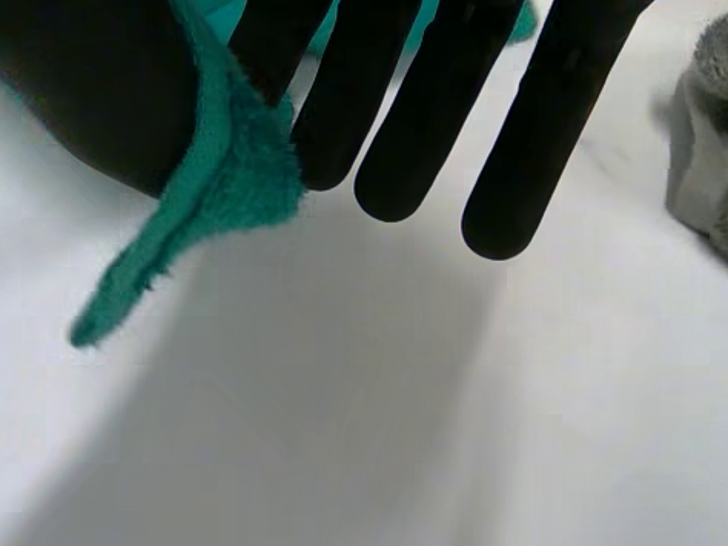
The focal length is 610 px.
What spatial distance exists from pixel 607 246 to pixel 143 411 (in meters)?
0.189

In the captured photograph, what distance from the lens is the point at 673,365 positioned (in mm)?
224

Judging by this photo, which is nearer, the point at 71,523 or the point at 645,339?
the point at 71,523

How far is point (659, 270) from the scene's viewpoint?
0.253 m

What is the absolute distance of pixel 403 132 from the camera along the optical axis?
0.423ft

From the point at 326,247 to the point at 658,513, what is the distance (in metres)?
0.127

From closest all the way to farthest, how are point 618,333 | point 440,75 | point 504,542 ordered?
point 440,75 < point 504,542 < point 618,333

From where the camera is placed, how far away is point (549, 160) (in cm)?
12.1

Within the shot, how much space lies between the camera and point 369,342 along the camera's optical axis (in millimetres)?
189

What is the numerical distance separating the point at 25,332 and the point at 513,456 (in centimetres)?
14.2

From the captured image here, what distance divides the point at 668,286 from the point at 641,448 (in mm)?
77

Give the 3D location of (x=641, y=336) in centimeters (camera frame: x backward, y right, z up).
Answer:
(-22.7, 9.9, -2.3)

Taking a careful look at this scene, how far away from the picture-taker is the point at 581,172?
28.1 centimetres

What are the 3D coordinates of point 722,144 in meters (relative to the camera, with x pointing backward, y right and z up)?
(-0.287, 0.164, 0.059)

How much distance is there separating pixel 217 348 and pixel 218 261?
1.15 inches

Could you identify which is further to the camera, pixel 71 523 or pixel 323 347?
pixel 323 347

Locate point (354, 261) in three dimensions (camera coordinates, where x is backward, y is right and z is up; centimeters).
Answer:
(-20.3, -0.4, 0.4)

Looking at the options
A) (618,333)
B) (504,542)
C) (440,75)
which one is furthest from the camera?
(618,333)

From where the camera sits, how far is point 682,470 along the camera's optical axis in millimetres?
201

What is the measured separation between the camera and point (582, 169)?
284 millimetres

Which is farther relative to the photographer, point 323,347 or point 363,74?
point 323,347

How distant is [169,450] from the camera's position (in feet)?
0.507

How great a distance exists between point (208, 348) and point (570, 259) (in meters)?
0.144
